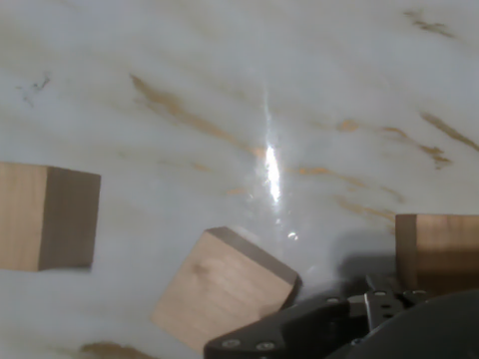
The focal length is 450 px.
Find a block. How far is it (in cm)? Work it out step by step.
Pixel: (38, 198)
Edge pixels: (32, 270), (40, 165)
Size in pixels = √((40 - 32)² + (270 - 165)²) = 105 px
Real size ≈ 4.9 cm
Distance from the camera = focal length · real size / size in pixels = 450 · 4.9 / 105 = 21.0 cm
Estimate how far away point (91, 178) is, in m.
0.252
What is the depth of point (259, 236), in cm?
25.9
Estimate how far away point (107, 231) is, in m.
0.260
